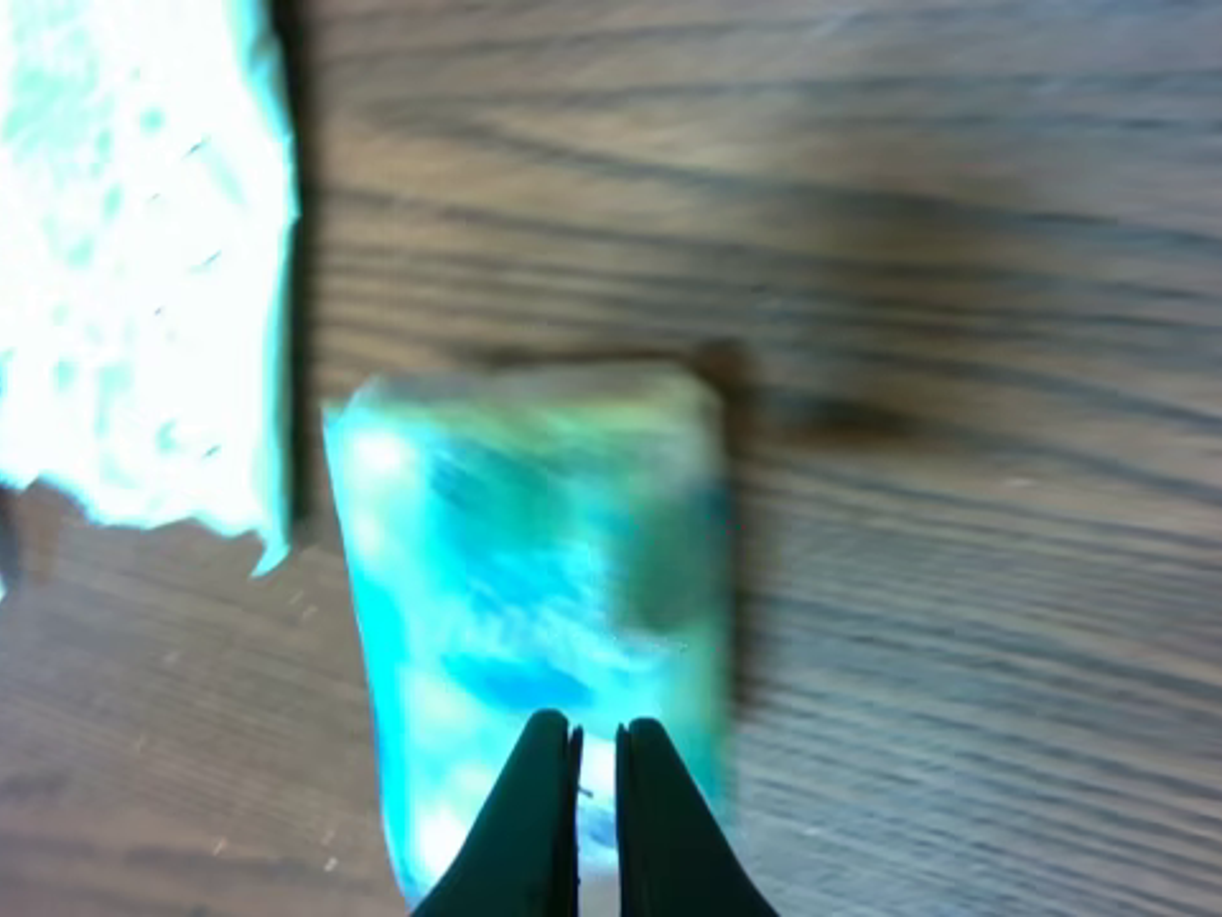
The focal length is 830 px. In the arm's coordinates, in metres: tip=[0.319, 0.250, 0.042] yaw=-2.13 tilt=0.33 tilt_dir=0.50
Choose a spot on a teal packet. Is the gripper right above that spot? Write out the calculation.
Teal packet: at (530, 482)
Where the gripper would land: (687, 624)
Error right in the image: about -0.022 m
Error up in the image: about 0.023 m
Image right, in the arm's axes = (cos(yaw), sin(yaw)) = (cos(-2.13), sin(-2.13)) = (-0.531, -0.848)
Image up, in the arm's axes = (-sin(yaw), cos(yaw)) = (0.848, -0.531)
Move = error right * image right + error up * image up = -0.022 * (-0.531, -0.848) + 0.023 * (0.848, -0.531) = (0.031, 0.006) m
New position = tip + move = (0.319, 0.250) + (0.031, 0.006) = (0.350, 0.256) m
Length of the move = sqrt(0.031^2 + 0.006^2) = 0.032 m
Lined up (within 0.02 m)? 0.032 >= 0.02, so no
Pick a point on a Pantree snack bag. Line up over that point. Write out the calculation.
Pantree snack bag: at (72, 123)
Where the gripper would land: (687, 624)
Error right in the image: about -0.097 m
Error up in the image: about 0.075 m
Image right, in the arm's axes = (cos(yaw), sin(yaw)) = (cos(-2.13), sin(-2.13)) = (-0.531, -0.848)
Image up, in the arm's axes = (-sin(yaw), cos(yaw)) = (0.848, -0.531)
Move = error right * image right + error up * image up = -0.097 * (-0.531, -0.848) + 0.075 * (0.848, -0.531) = (0.115, 0.042) m
New position = tip + move = (0.319, 0.250) + (0.115, 0.042) = (0.434, 0.292) m
Length of the move = sqrt(0.115^2 + 0.042^2) = 0.122 m
Lined up to begin with (within 0.02 m)? 0.122 >= 0.02, so no
